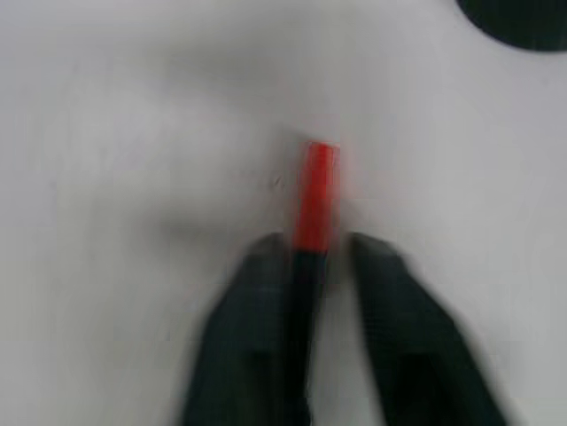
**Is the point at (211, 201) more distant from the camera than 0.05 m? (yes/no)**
Yes

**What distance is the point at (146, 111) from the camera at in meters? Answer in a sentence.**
That's 0.112 m.

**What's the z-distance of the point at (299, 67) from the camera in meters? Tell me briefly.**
About 0.113 m.

